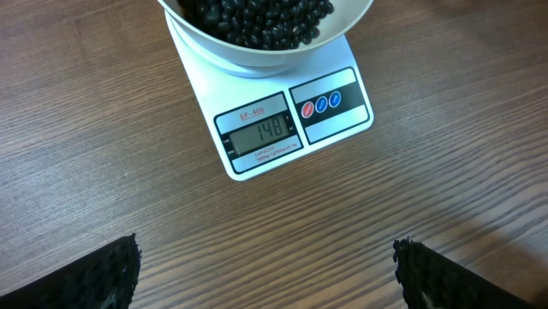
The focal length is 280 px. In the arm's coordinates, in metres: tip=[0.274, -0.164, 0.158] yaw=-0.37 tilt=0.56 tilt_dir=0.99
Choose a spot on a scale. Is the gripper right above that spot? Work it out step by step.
Scale: pixel (280, 115)
Spot straight below the gripper: (249, 207)
Offset right in the picture ≈ 0.025 m
Offset up in the picture ≈ 0.084 m
Picture right, in the arm's axes = (cos(yaw), sin(yaw)) = (cos(-0.37), sin(-0.37)) = (0.932, -0.362)
Picture up, in the arm's axes = (-sin(yaw), cos(yaw)) = (0.362, 0.932)
Move = offset right × picture right + offset up × picture up = 0.025 × (0.932, -0.362) + 0.084 × (0.362, 0.932) = (0.054, 0.069) m
Goal = tip + move = (0.274, -0.164) + (0.054, 0.069) = (0.328, -0.095) m
Length of the move = √(0.054² + 0.069²) = 0.088 m
Lined up (within 0.02 m)? 0.088 ≥ 0.02, so no
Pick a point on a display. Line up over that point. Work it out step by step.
Display: pixel (267, 131)
Spot straight below the gripper: (249, 207)
Offset right in the picture ≈ 0.014 m
Offset up in the picture ≈ 0.069 m
Picture right, in the arm's axes = (cos(yaw), sin(yaw)) = (cos(-0.37), sin(-0.37)) = (0.932, -0.362)
Picture up, in the arm's axes = (-sin(yaw), cos(yaw)) = (0.362, 0.932)
Move = offset right × picture right + offset up × picture up = 0.014 × (0.932, -0.362) + 0.069 × (0.362, 0.932) = (0.038, 0.059) m
Goal = tip + move = (0.274, -0.164) + (0.038, 0.059) = (0.312, -0.105) m
Length of the move = √(0.038² + 0.059²) = 0.070 m
Lined up to begin with (within 0.02 m)? 0.070 ≥ 0.02, so no
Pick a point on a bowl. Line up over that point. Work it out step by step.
Bowl: pixel (261, 60)
Spot straight below the gripper: (249, 207)
Offset right in the picture ≈ 0.001 m
Offset up in the picture ≈ 0.105 m
Picture right, in the arm's axes = (cos(yaw), sin(yaw)) = (cos(-0.37), sin(-0.37)) = (0.932, -0.362)
Picture up, in the arm's axes = (-sin(yaw), cos(yaw)) = (0.362, 0.932)
Move = offset right × picture right + offset up × picture up = 0.001 × (0.932, -0.362) + 0.105 × (0.362, 0.932) = (0.039, 0.097) m
Goal = tip + move = (0.274, -0.164) + (0.039, 0.097) = (0.313, -0.067) m
Length of the move = √(0.039² + 0.097²) = 0.105 m
Lined up to begin with (within 0.02 m)? 0.105 ≥ 0.02, so no
